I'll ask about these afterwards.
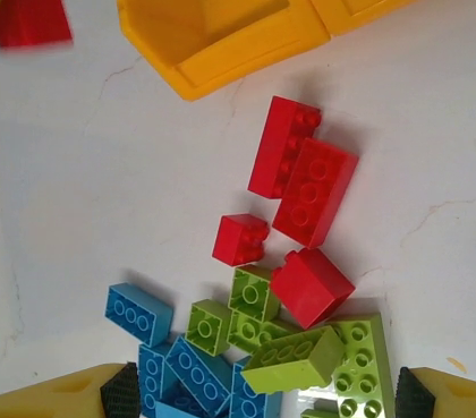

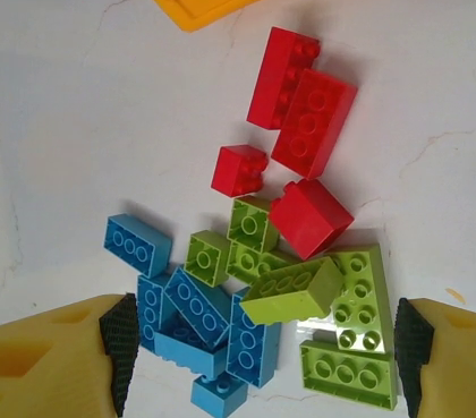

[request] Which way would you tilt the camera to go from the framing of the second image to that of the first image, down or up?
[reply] Up.
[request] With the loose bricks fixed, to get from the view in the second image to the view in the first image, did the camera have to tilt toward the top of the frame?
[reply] Yes.
